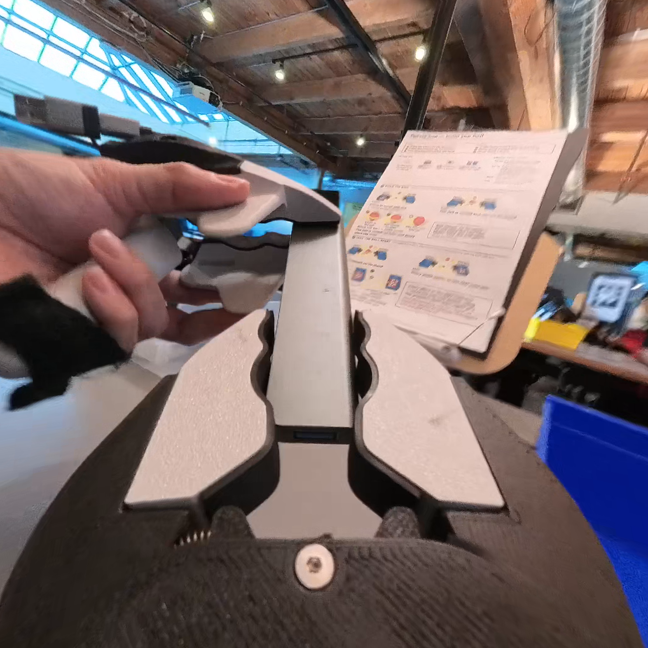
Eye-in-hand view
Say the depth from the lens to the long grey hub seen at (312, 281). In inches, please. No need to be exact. About 6 inches.
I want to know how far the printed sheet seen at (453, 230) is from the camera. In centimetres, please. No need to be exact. About 55 centimetres from the camera.
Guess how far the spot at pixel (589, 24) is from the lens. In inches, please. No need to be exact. Estimated at 90 inches.
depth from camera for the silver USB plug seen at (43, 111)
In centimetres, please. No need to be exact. It's about 20 centimetres away.
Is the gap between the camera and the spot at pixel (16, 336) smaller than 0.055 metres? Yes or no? No
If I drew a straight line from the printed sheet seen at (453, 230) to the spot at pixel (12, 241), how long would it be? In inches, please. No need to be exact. 21 inches
